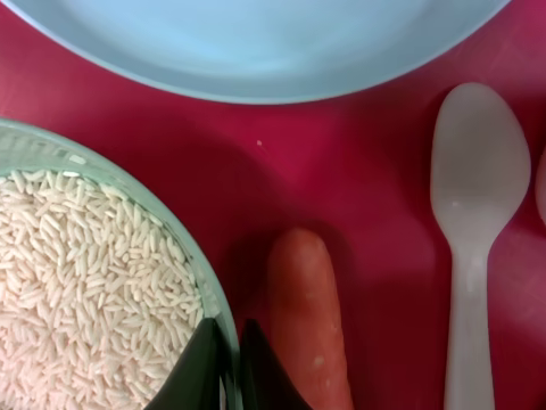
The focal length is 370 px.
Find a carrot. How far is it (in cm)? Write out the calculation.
Pixel: (307, 339)
Endpoints: (271, 326), (339, 317)
Apparent span = √((339 − 271)² + (326 − 317)²) = 69 px
True span ≈ 2.1 cm
Depth = focal length × true span ÷ apparent span = 370 × 2.1 ÷ 69 = 11.3 cm
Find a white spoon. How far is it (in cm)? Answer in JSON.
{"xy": [481, 164], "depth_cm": 11.9}
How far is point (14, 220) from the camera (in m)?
0.104
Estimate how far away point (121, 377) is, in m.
0.107
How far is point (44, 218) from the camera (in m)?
0.103
